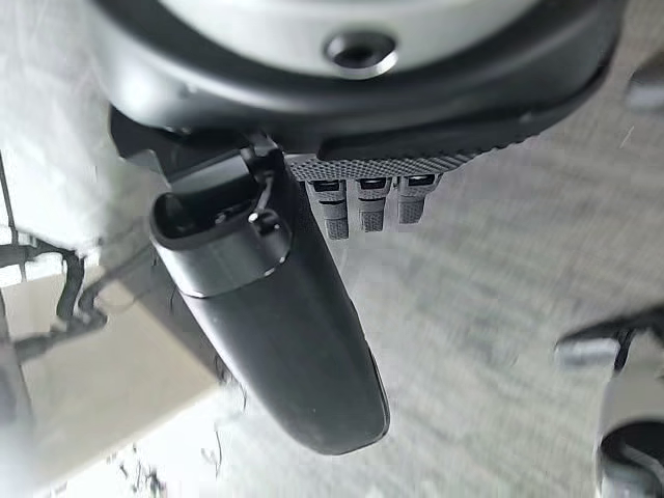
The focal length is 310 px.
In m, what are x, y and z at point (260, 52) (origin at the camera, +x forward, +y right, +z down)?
(0.044, -0.010, -0.029)

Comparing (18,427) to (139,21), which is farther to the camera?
(18,427)

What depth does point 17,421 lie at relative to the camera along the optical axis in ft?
2.666

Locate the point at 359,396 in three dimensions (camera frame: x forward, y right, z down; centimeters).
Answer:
(9.2, 0.8, 4.0)

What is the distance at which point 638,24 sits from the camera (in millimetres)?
392

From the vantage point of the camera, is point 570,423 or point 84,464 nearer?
point 570,423

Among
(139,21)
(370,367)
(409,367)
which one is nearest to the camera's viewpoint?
(139,21)

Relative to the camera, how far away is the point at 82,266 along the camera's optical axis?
864mm

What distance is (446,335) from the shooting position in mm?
657

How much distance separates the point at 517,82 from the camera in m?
0.050

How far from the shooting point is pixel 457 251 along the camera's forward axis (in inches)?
23.82

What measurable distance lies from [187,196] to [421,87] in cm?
4.8

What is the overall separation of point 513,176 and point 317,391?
22.23 inches

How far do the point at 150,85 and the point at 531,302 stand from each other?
640 millimetres

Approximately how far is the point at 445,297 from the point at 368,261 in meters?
0.183

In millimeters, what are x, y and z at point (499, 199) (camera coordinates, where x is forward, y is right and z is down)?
(544, 290, -105)

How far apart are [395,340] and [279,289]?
2.320 ft

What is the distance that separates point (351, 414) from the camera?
0.303 feet

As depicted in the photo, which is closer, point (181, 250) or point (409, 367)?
point (181, 250)

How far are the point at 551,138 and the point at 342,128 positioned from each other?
1.860 feet

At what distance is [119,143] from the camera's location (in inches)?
2.32

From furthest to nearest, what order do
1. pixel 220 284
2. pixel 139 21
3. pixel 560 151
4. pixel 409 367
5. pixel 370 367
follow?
pixel 409 367 → pixel 560 151 → pixel 370 367 → pixel 220 284 → pixel 139 21

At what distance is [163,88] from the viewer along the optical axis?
0.164ft
